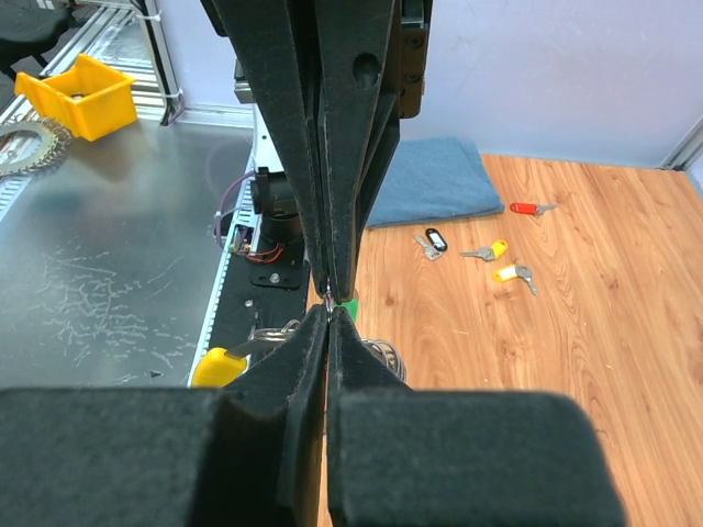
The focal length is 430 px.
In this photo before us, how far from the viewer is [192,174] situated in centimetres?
72.5

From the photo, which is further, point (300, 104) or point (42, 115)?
point (42, 115)

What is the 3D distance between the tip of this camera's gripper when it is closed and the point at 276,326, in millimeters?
429

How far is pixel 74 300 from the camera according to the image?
563mm

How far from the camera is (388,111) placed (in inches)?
6.18

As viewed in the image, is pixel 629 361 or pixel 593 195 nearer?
pixel 629 361

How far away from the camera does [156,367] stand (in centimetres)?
51.8

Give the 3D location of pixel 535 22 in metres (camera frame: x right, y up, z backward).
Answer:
(0.303, 0.385, -0.684)

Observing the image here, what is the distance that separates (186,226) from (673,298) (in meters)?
0.754

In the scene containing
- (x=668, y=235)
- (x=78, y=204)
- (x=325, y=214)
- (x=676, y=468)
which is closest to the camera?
(x=325, y=214)

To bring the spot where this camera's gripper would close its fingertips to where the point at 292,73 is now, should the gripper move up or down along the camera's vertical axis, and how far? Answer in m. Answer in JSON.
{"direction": "up", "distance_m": 0.073}

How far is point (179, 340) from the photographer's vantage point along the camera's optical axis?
21.32 inches

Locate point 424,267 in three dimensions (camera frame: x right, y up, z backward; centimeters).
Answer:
(11.5, -1.0, -64.4)

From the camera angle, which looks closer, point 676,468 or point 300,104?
point 300,104

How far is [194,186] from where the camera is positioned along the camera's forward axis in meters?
0.707

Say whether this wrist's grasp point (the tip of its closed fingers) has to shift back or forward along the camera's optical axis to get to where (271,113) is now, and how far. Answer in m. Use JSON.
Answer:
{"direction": "back", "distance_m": 0.021}

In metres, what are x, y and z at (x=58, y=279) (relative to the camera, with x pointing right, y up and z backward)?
(-0.397, -0.026, -0.580)

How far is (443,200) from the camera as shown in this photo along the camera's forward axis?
705mm

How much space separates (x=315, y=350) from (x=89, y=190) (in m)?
0.723

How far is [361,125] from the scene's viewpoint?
0.421 ft

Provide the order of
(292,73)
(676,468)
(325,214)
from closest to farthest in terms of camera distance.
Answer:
(292,73) → (325,214) → (676,468)

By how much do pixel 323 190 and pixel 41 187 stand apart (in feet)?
2.398

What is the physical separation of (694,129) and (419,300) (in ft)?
2.244

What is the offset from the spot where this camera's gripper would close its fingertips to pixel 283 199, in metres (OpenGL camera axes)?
(-0.074, 0.096, -0.386)

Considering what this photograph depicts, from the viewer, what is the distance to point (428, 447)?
3.1 cm

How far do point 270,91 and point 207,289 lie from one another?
0.504m

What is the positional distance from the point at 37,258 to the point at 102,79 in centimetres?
37.0
